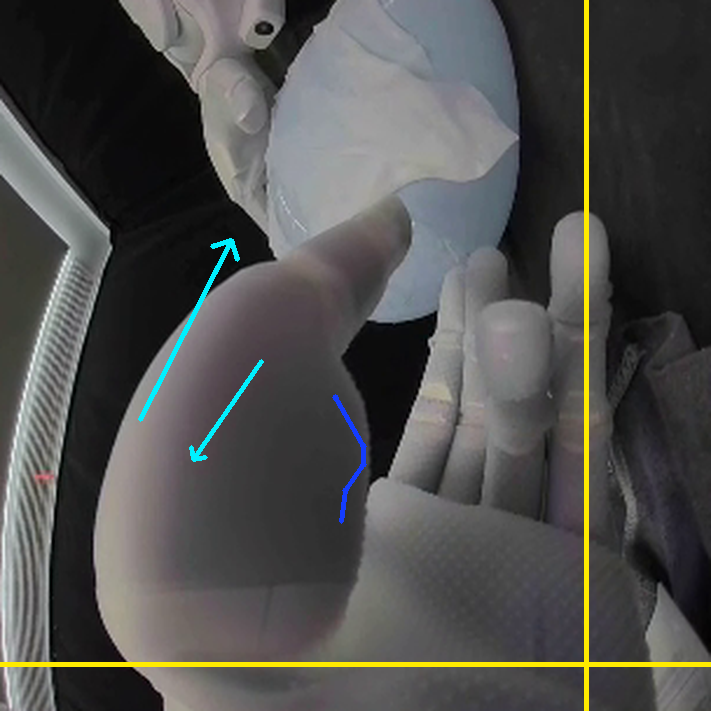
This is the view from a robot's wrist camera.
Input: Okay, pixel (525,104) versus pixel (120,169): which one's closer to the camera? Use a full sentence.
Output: Of pixel (525,104) and pixel (120,169), the camera is closer to pixel (525,104).
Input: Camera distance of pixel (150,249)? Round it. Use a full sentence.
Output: The estimated depth of pixel (150,249) from the camera is 1.25 m.
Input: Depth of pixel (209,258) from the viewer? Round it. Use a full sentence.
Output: In this image, the depth of pixel (209,258) is roughly 1.12 m.
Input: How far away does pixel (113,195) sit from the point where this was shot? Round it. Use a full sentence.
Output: The camera is separated from pixel (113,195) by 1.23 m.
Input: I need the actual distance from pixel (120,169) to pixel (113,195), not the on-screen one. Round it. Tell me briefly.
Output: Straight-line distance, pixel (120,169) to pixel (113,195): 0.17 m.
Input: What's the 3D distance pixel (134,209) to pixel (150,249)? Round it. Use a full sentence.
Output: Going straight from pixel (134,209) to pixel (150,249) covers 0.28 m.
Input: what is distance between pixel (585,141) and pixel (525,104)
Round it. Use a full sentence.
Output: Measured point to point, pixel (585,141) and pixel (525,104) are 0.06 m apart.
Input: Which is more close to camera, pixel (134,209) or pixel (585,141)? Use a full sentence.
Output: Looking at pixel (134,209) and pixel (585,141), what sits nearer the lens is pixel (585,141).
